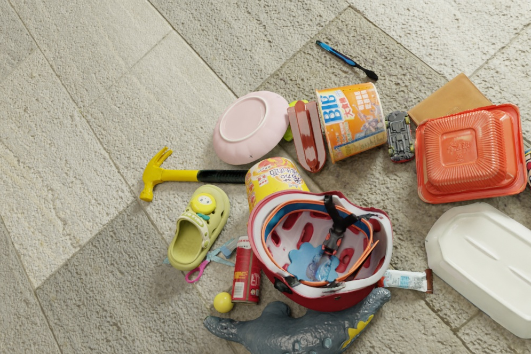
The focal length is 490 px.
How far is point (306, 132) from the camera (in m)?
0.961
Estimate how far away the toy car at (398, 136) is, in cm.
96.0
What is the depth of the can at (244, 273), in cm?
96.6
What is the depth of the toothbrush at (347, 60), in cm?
107.4
